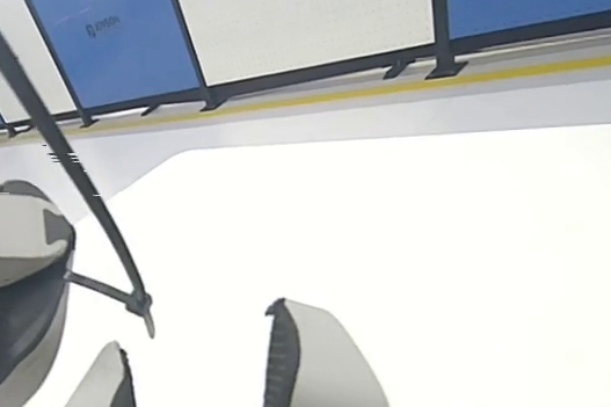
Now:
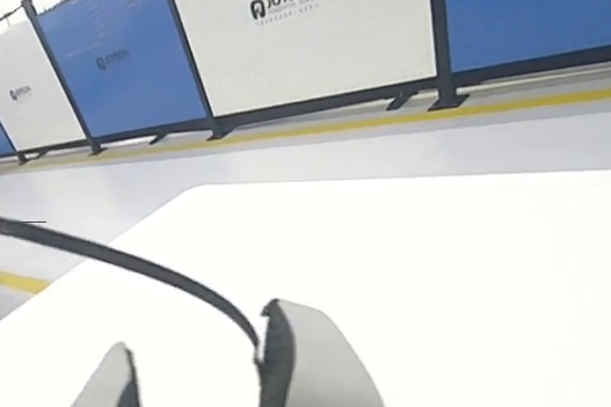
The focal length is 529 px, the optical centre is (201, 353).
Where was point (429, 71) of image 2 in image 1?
[427, 37]
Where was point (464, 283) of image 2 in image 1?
[454, 237]
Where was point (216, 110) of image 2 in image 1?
[209, 80]
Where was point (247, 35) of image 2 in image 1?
[241, 0]
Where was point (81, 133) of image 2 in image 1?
[72, 104]
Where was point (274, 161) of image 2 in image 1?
[268, 132]
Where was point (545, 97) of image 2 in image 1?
[544, 65]
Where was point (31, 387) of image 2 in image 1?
hidden
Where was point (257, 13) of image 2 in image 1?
out of view
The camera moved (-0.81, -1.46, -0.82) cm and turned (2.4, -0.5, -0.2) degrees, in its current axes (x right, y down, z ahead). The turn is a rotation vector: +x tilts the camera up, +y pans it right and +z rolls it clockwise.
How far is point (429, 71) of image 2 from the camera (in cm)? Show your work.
In image 1: (427, 37)
Lens distortion: small
Without the rotation = (427, 37) rotated by (-2.4, 0.5, 0.2) degrees = (428, 66)
Shift in y = 66 − 71 = -5 px, too small to triangulate
Depth ≈ 222.4 cm
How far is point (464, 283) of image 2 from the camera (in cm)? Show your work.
In image 1: (454, 237)
Lens distortion: small
Without the rotation = (454, 237) rotated by (-2.4, 0.5, 0.2) degrees = (458, 260)
Shift in y = 260 − 283 = -23 px
Pixels from centre = 260 − 353 = -93 px
Depth = (focal length × move down − pixels from centre × move ahead) ÷ shift = (529 × (-1.46) − (-93) × (-0.82)) ÷ (-23) = (-772.34 − 76.26) ÷ (-23) = -848.6 ÷ (-23) = 36.9 cm
